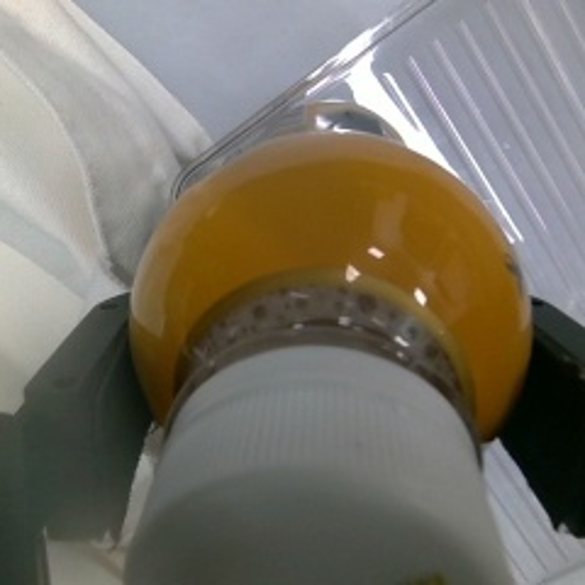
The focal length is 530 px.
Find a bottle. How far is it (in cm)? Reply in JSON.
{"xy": [357, 469], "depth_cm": 5.1}
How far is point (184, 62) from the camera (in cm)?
19.2
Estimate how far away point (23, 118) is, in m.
0.128
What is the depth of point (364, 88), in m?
0.191
